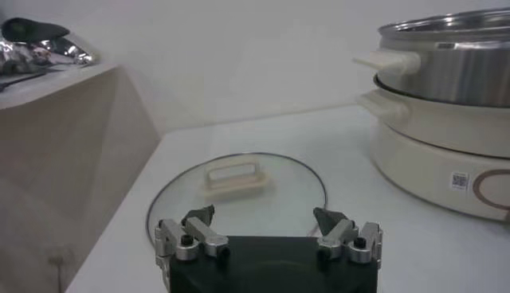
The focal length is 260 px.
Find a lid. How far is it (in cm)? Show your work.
Position in the image: (264, 190)
Endpoints: (154, 199), (325, 192)
Size in the image = sqrt((325 - 154)^2 + (199 - 192)^2) = 171 px
Actual size ≈ 28.3 cm
Distance from the camera = focal length * actual size / size in the image = 260 * 28.3 / 171 = 43.0 cm
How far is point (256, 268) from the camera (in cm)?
13.1
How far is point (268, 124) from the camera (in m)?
0.68
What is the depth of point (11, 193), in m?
0.80
